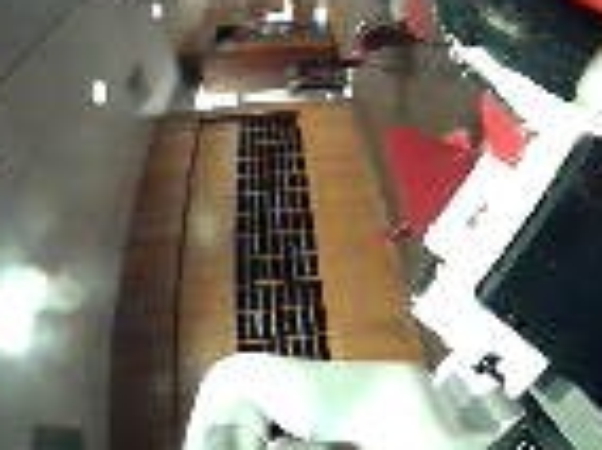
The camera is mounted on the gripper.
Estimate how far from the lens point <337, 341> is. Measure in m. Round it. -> Estimated at 2.75 m.
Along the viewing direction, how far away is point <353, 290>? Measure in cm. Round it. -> The depth is 301 cm.
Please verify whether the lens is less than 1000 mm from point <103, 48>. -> no
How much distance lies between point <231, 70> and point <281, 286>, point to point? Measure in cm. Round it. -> ~377 cm
